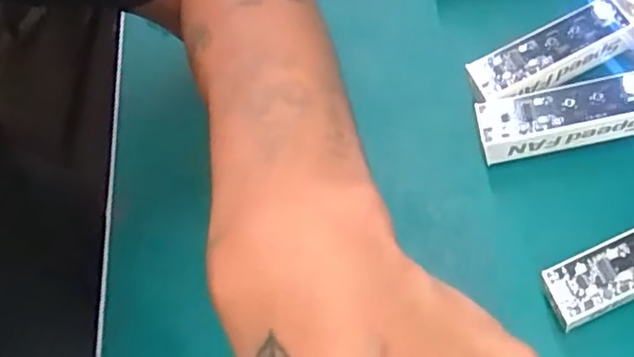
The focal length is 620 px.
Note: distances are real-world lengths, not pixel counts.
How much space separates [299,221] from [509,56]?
0.631 ft

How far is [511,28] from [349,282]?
26.4 cm

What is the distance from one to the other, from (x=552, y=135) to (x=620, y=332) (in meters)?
0.103

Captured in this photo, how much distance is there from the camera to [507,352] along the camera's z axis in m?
0.186

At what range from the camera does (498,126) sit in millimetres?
311

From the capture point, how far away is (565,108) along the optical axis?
0.300 metres

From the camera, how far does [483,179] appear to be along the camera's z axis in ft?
1.106

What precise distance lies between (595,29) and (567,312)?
15.7 centimetres

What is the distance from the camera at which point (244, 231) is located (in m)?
0.188

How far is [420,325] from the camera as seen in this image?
7.04 inches

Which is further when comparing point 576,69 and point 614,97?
point 576,69

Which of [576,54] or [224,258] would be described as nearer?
[224,258]

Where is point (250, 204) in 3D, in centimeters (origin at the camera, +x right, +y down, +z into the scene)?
(-1.9, 0.7, 19.5)

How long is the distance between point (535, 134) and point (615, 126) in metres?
0.043

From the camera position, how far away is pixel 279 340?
0.586ft

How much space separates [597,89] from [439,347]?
7.36 inches

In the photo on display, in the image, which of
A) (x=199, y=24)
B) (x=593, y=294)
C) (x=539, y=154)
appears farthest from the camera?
(x=539, y=154)

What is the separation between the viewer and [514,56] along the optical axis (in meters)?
0.323

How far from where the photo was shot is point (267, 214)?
189mm

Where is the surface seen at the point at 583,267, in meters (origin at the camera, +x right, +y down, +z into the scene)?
(0.121, 0.042, 0.268)

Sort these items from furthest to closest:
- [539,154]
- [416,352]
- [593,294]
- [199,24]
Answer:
[539,154] → [199,24] → [593,294] → [416,352]

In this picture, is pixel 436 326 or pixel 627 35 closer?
pixel 436 326

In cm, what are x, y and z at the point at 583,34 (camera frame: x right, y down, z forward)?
(14.5, -7.9, 31.6)
